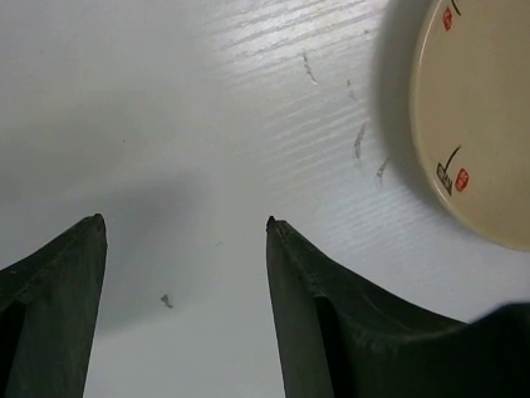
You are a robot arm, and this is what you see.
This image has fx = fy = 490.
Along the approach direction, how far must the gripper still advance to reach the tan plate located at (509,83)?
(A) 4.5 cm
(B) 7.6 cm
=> (B)
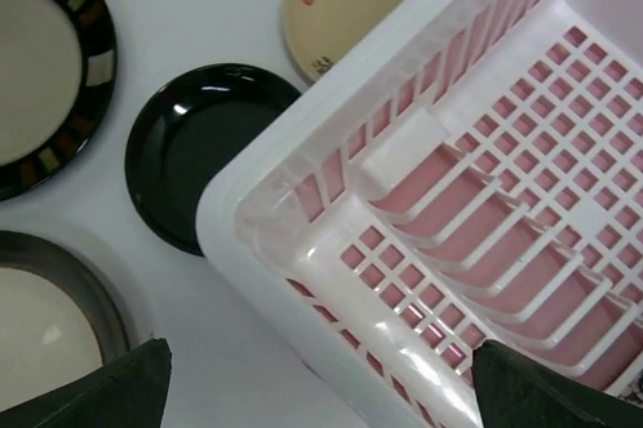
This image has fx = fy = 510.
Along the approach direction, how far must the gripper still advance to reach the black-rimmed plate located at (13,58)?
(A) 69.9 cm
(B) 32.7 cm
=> (B)
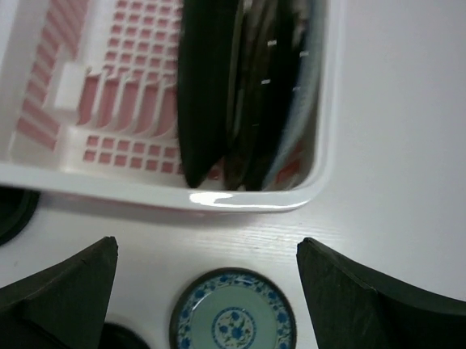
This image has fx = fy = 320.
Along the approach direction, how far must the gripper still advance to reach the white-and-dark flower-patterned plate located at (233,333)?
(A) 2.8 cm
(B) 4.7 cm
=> (B)
